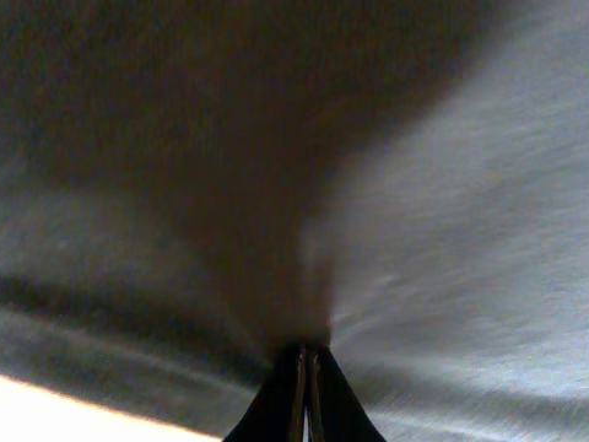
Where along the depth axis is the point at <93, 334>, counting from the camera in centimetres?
That's 10.0 cm.
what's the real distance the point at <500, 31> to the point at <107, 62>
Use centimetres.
That's roughly 5.7 cm.
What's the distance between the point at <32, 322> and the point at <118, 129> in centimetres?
I get 6.1 cm.
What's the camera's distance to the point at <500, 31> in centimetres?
5.3 cm from the camera.
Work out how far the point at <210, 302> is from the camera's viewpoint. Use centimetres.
Around 9.1 cm.
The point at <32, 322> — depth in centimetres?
It's roughly 9.9 cm from the lens.
